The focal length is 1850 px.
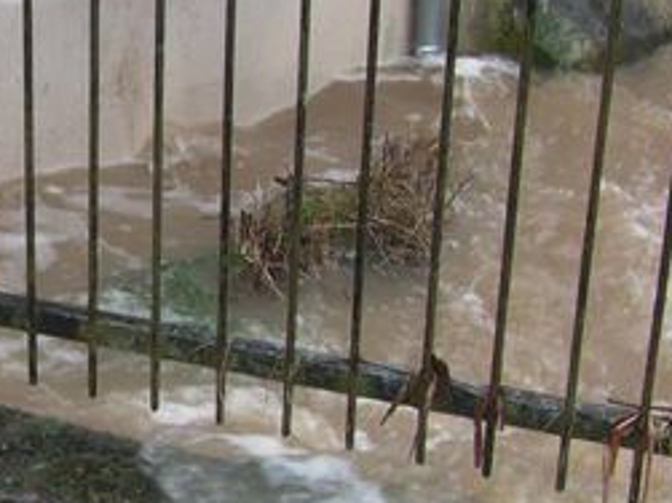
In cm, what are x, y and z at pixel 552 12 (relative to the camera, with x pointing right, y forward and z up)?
(95, 820, 105)

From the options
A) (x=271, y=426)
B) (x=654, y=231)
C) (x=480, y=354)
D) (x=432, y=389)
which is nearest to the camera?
(x=432, y=389)

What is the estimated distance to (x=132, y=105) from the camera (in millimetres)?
6552

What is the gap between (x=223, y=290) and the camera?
3791 millimetres

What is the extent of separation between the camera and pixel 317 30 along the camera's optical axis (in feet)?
24.5

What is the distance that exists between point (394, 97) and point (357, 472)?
134 inches

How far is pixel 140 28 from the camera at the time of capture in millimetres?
6479

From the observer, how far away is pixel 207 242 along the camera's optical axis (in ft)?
19.8

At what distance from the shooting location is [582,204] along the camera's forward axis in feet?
21.9

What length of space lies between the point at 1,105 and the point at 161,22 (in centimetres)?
231

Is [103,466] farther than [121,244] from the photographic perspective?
No

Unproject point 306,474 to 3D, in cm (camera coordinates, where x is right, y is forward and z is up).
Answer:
(-7, 424, -51)

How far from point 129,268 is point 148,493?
1.90 m

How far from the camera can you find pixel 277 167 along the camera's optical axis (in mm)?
6710

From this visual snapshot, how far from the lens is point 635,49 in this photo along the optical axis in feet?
27.9

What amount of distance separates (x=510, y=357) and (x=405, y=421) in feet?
2.46

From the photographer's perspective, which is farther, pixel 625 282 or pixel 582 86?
pixel 582 86

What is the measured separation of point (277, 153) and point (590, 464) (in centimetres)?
255

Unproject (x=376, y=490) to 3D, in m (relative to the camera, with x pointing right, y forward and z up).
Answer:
(0.09, 4.17, -0.54)

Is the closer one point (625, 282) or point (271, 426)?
point (271, 426)

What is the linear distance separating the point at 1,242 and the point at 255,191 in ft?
3.38

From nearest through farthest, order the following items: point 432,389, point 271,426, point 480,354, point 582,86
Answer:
point 432,389, point 271,426, point 480,354, point 582,86

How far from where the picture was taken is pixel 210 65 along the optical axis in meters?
6.83
